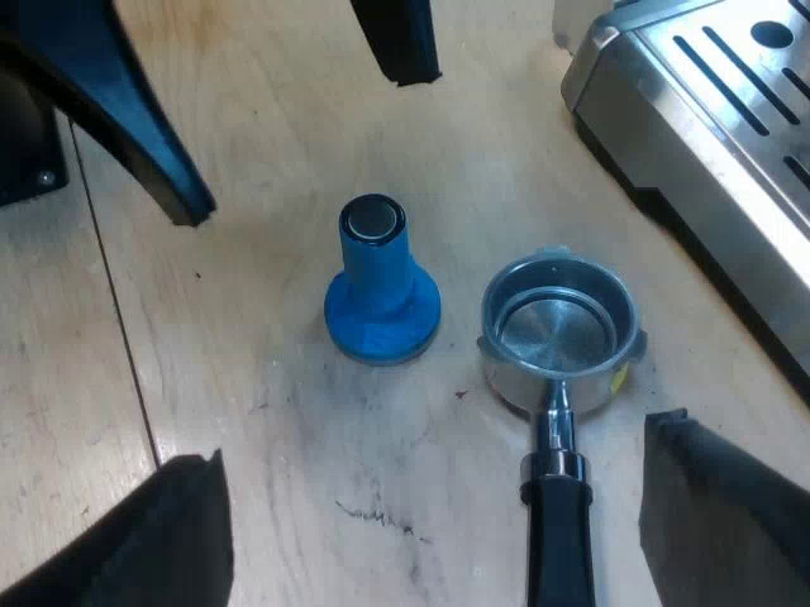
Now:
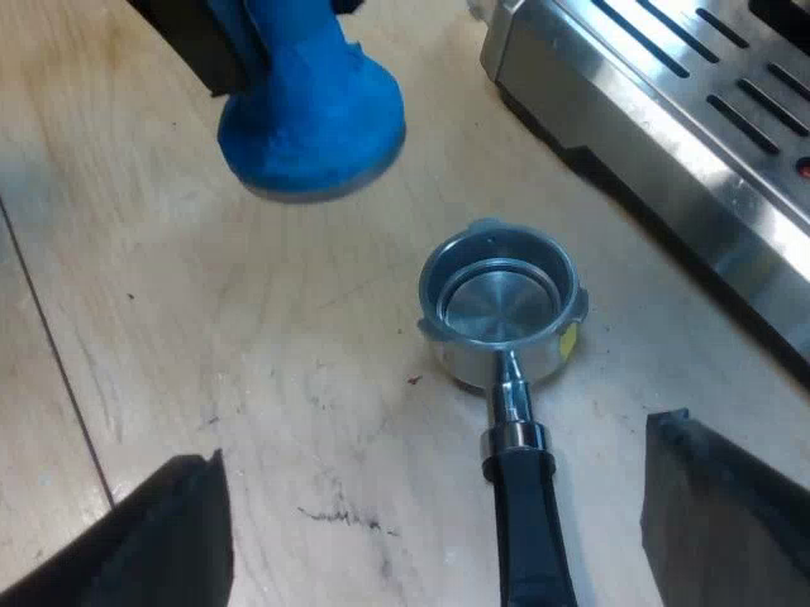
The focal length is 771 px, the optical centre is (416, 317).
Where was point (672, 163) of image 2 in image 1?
[742, 217]
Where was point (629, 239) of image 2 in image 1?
[687, 284]
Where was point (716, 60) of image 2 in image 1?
[797, 121]
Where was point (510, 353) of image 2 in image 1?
[561, 383]
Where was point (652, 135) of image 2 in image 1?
[725, 188]
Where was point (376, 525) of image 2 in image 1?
[409, 529]
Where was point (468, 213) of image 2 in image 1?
[531, 237]
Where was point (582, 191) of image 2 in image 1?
[646, 230]
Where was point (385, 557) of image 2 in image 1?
[415, 562]
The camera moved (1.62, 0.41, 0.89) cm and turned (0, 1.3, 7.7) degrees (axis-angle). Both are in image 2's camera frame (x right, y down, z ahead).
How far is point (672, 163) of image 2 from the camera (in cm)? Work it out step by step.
In image 1: (742, 217)
Lens distortion: small
Without the rotation = (742, 217) rotated by (0, -1.3, -7.7) degrees = (706, 177)
Disparity in x = 706 - 672 = 34 px
Pixels from centre = 706 - 416 = 290 px
Depth = (focal length · move right - pixels from centre · move ahead) / disparity = (771 · 1.62 - 290 · 0.89) / 34 = (1249.02 - 258.1) / 34 = 990.92 / 34 = 29.1 cm
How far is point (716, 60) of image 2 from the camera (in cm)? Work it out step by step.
In image 1: (797, 121)
Lens distortion: small
Without the rotation = (797, 121) rotated by (0, -1.3, -7.7) degrees = (746, 75)
Disparity in x = 746 - 716 = 30 px
Pixels from centre = 746 - 416 = 330 px
Depth = (focal length · move right - pixels from centre · move ahead) / disparity = (771 · 1.62 - 330 · 0.89) / 30 = (1249.02 - 293.7) / 30 = 955.32 / 30 = 31.8 cm
